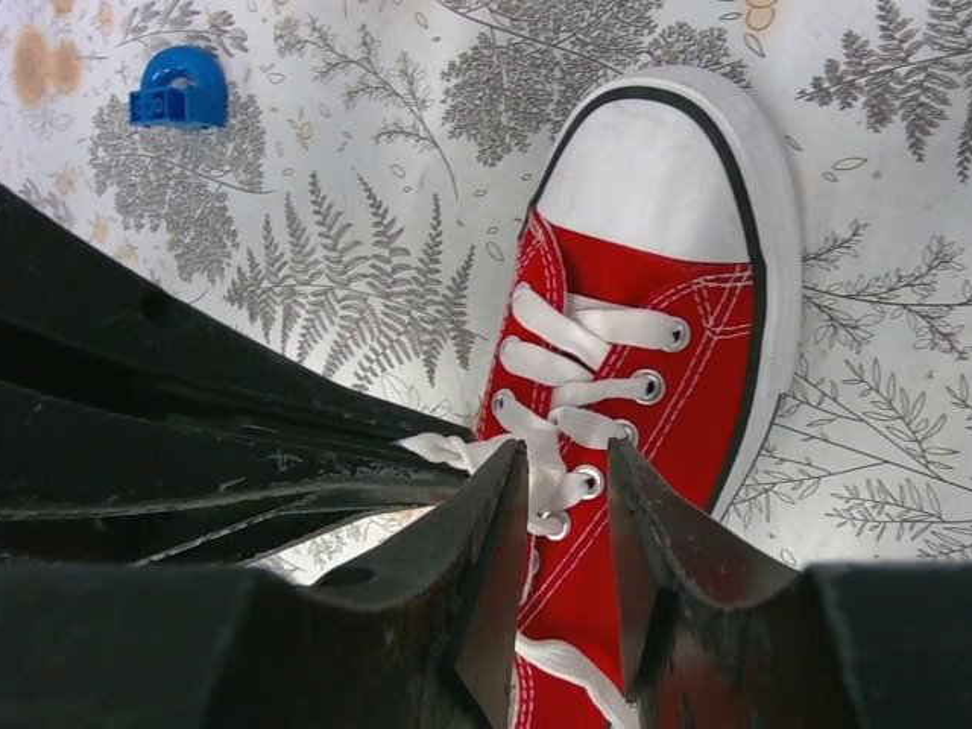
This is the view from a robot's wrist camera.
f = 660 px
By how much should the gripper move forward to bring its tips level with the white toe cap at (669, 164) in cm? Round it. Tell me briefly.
7 cm along the approach axis.
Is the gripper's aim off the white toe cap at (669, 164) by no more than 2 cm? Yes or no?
no
